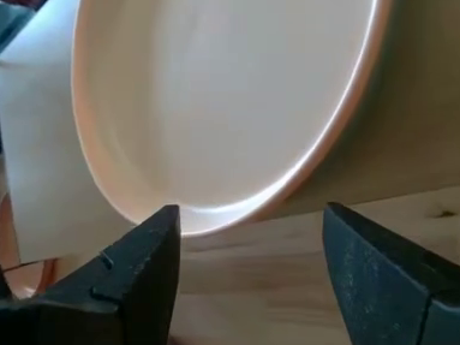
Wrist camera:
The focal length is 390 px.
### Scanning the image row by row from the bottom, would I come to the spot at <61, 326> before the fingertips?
Yes

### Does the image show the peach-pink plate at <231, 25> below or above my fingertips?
Above

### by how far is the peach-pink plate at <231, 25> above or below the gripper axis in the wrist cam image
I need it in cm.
5 cm up

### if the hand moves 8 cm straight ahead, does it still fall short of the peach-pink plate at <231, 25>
Yes

